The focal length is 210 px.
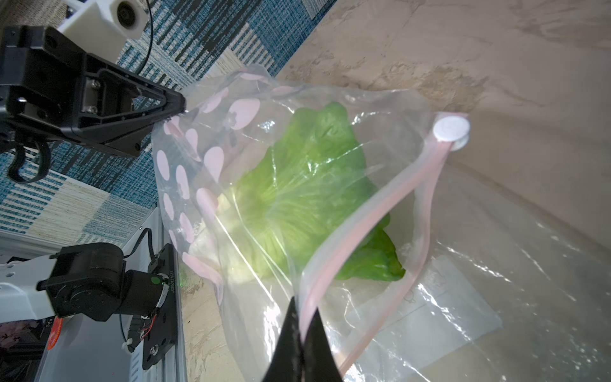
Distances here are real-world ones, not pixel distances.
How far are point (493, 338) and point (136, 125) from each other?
0.321m

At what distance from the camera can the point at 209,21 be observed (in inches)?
18.98

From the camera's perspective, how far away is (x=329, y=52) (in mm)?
426

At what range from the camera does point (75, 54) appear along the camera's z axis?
0.571ft

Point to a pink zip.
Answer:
[364, 225]

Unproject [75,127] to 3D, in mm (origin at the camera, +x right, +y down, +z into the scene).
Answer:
(-183, -47, 173)

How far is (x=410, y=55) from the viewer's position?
296 mm

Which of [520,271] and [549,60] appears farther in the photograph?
[549,60]

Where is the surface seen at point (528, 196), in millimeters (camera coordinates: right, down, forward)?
(172, 5, 163)

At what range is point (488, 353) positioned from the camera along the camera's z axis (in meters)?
0.141

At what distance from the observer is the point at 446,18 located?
0.287 meters

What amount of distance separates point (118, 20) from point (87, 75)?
0.068 metres

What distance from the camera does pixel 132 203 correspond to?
23.75 inches

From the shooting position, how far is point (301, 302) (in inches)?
3.23

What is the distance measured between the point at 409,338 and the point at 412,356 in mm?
11

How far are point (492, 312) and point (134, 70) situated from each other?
26.35 inches

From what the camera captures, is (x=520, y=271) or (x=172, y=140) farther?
(x=172, y=140)

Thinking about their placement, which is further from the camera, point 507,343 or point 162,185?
point 162,185
